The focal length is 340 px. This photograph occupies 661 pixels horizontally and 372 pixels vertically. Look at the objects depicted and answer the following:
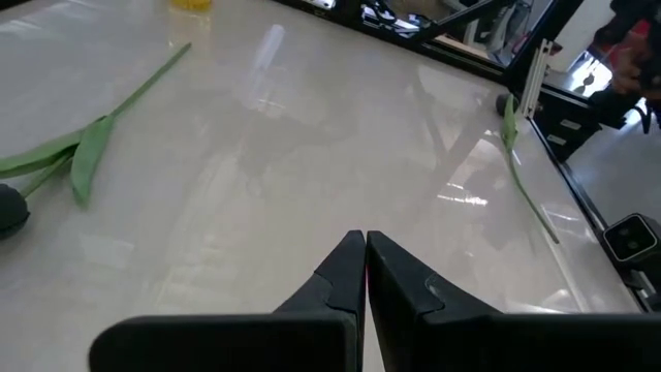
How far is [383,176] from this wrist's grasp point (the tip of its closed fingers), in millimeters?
261

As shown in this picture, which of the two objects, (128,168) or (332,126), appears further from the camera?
(332,126)

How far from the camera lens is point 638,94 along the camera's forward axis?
2.266ft

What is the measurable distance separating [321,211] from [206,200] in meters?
0.10

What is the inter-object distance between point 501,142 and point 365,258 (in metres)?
0.51

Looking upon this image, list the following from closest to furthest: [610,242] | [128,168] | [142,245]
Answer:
[142,245] → [128,168] → [610,242]

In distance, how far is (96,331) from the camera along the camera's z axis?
0.611 ft

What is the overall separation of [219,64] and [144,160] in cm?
19.4

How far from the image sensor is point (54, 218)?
0.22 meters

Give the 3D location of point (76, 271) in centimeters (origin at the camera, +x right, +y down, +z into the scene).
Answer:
(-15.9, 5.1, 20.4)

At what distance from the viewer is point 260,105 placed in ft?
1.26

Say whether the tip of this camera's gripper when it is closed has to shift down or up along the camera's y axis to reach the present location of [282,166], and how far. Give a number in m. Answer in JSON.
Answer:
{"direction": "up", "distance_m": 0.041}

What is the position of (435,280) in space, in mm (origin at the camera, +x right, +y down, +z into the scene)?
(22, 19, 71)

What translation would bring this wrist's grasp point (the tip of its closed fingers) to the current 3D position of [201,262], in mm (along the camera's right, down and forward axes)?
(-103, 33, 124)

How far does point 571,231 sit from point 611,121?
1.653 ft

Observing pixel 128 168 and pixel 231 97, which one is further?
pixel 231 97

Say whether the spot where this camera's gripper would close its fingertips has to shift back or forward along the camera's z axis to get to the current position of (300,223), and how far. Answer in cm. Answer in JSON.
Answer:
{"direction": "forward", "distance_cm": 17.5}

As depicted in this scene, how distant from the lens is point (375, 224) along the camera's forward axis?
311 millimetres

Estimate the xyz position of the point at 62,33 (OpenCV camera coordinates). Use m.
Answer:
(-0.297, -0.170, 0.362)

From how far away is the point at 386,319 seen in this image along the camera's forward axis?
78 millimetres

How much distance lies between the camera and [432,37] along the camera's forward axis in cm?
66.6

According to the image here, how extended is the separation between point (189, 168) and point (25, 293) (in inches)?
5.35

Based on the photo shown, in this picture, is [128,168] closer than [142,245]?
No

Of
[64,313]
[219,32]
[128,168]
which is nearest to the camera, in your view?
[64,313]

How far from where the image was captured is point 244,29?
1.660 feet

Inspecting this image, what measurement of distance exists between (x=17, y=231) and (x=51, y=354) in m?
0.08

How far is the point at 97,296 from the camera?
0.651 ft
